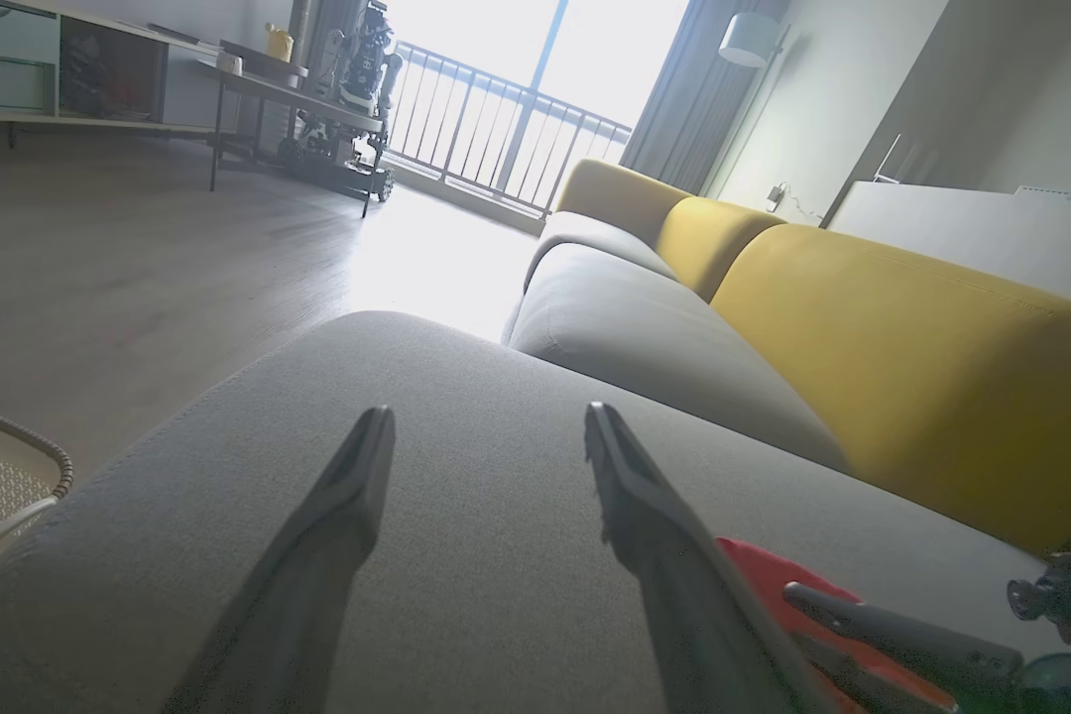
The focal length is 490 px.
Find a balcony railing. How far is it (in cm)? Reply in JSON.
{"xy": [483, 132], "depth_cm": 355.7}
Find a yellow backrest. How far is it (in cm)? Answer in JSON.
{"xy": [950, 365], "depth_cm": 69.6}
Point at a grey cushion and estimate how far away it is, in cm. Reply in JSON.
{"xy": [497, 616], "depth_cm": 25.1}
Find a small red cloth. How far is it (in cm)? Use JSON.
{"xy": [770, 571], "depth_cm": 24.8}
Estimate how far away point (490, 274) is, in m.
2.20
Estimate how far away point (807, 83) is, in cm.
223.7
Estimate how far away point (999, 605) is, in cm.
39.3
